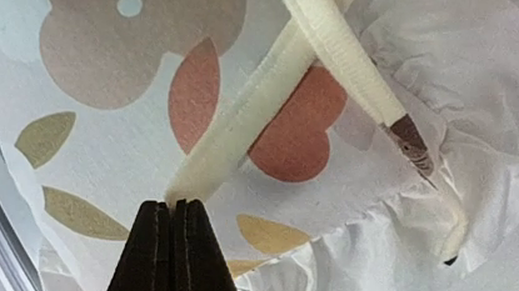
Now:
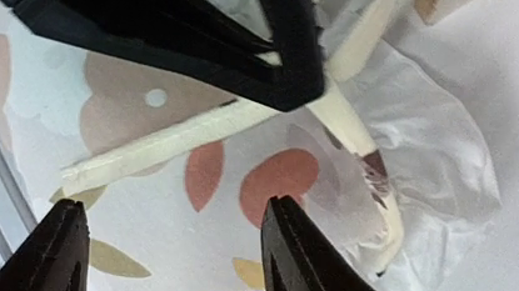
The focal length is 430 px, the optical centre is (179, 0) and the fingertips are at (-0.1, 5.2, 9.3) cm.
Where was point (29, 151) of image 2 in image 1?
out of view
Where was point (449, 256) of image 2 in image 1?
[512, 209]
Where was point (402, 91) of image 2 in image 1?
out of view
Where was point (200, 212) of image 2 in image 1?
[191, 155]
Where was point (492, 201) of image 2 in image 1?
out of view
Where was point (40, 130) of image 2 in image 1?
[0, 59]
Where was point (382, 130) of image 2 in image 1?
[423, 48]
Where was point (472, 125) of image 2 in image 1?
out of view
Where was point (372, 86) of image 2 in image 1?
out of view
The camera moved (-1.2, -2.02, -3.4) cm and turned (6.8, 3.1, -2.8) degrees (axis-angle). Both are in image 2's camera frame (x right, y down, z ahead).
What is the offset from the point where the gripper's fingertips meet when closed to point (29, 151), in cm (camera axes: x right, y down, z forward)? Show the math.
Same point in image 1: out of view, so can't triangulate
Estimated depth ≈ 16.3 cm
Right of the camera ≈ -6.2 cm
Down from the camera ≈ 6.2 cm
Offset = (right, down, depth) - fingertips = (-6.2, 6.2, 16.3) - (-0.1, 5.2, 9.3) = (-6.1, 1.0, 7.0) cm
Between the fingers? no
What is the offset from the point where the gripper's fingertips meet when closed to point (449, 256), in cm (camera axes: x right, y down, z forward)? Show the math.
Same point in image 1: (512, 209)
Lens distortion: too large to triangulate
Estimated depth ≈ 12.5 cm
Right of the camera ≈ 10.6 cm
Down from the camera ≈ 10.1 cm
Offset = (right, down, depth) - fingertips = (10.6, 10.1, 12.5) - (-0.1, 5.2, 9.3) = (10.7, 4.9, 3.2) cm
Between the fingers? no
